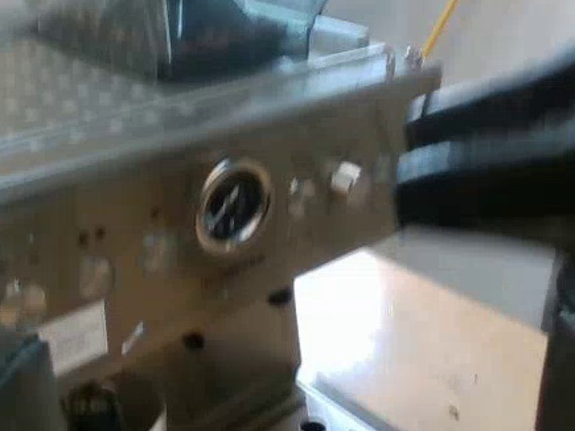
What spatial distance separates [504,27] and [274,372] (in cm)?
88.7

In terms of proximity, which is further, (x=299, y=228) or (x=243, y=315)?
(x=243, y=315)

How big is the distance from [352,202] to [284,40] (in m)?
0.10

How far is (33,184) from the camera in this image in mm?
279

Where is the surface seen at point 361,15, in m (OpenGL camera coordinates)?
(0.141, 0.382, -1.527)

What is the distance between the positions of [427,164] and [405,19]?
4.132 feet

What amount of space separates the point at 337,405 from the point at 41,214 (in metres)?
0.35

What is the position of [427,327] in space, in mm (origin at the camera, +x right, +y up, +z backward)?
(135, -108, -777)

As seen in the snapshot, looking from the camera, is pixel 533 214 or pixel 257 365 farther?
pixel 257 365

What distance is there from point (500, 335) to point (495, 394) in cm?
9.4

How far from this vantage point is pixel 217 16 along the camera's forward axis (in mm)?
395

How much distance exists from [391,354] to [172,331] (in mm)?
414

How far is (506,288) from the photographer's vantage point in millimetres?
1469

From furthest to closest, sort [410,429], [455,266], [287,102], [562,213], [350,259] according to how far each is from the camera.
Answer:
[455,266], [350,259], [410,429], [287,102], [562,213]

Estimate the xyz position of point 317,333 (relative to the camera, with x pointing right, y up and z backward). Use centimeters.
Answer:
(2.9, -11.2, -76.1)

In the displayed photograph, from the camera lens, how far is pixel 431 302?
81.8 centimetres

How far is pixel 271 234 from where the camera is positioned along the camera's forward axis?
379mm

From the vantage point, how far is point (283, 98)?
364mm

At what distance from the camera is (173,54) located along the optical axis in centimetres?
38.2

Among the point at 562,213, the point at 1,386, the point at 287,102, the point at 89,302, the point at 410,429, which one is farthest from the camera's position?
the point at 410,429

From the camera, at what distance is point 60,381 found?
0.32 metres

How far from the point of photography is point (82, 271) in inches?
12.09

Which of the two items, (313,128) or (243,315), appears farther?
(243,315)
